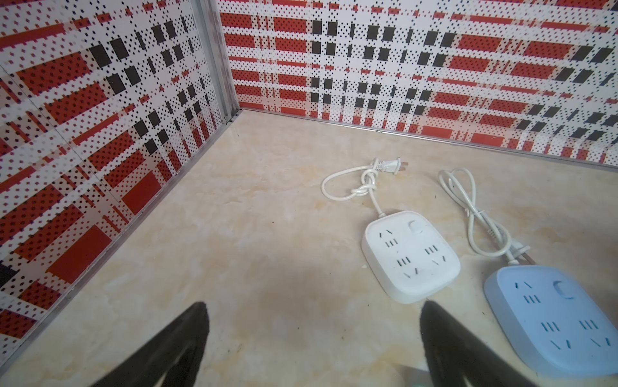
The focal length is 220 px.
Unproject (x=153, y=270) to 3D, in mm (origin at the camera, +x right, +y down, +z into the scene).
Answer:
(-202, 93, 273)

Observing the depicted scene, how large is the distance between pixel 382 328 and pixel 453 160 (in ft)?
1.15

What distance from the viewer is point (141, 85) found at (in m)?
0.35

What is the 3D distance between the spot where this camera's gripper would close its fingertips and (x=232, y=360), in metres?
0.18

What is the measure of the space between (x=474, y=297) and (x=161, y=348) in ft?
1.05

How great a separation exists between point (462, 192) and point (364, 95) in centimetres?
29.8

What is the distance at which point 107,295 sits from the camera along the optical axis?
252 mm

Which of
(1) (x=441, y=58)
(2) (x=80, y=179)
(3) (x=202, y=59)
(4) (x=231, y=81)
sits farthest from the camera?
(4) (x=231, y=81)

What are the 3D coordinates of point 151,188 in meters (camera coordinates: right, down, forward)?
(-0.302, -0.004, 0.405)

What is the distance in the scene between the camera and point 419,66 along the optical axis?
0.45m

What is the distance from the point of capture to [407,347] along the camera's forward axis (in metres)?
0.23

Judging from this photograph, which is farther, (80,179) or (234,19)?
(234,19)

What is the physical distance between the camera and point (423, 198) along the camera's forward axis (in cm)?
37.0

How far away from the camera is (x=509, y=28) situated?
1.254ft

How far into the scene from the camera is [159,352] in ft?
0.22

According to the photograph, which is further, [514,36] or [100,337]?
[514,36]

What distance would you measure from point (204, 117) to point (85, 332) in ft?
1.36

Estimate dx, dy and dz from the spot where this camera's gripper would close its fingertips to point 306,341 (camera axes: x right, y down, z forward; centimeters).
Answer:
(-0.7, 9.7, 13.6)

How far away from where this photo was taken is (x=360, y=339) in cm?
23.3

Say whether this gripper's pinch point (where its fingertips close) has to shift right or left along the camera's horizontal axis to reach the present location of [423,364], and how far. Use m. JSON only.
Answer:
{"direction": "right", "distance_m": 0.111}

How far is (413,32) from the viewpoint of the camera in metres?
0.41

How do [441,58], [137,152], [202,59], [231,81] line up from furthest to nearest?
1. [231,81]
2. [202,59]
3. [441,58]
4. [137,152]

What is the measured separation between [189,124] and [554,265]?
66.5 cm

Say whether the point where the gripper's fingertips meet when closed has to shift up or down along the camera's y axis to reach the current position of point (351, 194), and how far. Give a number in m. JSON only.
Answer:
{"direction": "up", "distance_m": 0.046}

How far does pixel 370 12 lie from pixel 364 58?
7.3 centimetres

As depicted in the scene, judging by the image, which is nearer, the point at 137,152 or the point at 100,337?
the point at 100,337

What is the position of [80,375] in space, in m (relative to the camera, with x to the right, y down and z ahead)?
(-0.221, 0.163, 0.206)
